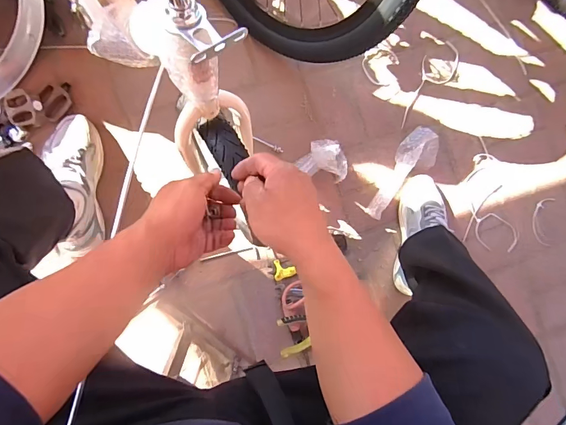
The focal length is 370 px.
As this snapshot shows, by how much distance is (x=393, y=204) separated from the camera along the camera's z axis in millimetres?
887

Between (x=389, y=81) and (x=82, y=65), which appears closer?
(x=82, y=65)

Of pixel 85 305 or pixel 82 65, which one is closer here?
pixel 85 305

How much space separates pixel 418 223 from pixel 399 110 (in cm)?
28.7

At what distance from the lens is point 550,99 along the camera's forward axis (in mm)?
969

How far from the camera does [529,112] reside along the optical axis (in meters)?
0.965

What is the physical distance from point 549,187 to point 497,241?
0.665ft

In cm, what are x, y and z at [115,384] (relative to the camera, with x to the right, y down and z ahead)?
(-18.4, 18.9, 42.0)

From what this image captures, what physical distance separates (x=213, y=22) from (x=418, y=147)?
1.766 ft

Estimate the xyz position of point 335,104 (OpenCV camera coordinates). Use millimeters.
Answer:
(125, -255, 876)

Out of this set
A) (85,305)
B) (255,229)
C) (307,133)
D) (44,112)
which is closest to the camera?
(85,305)

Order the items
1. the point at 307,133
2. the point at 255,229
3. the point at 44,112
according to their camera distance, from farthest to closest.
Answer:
1. the point at 307,133
2. the point at 44,112
3. the point at 255,229

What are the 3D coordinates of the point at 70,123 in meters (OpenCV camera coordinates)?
(-0.413, -0.173, 0.732)

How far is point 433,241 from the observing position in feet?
2.332

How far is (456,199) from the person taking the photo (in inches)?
36.45

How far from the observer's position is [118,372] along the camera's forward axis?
0.425 m

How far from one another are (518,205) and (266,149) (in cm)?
65.1

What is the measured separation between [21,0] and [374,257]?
87.5 cm

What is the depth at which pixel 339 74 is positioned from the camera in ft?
2.895

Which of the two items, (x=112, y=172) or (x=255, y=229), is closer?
(x=255, y=229)

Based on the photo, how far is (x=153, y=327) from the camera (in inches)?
31.01

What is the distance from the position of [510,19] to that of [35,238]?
1.180 metres

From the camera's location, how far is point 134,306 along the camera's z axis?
340mm
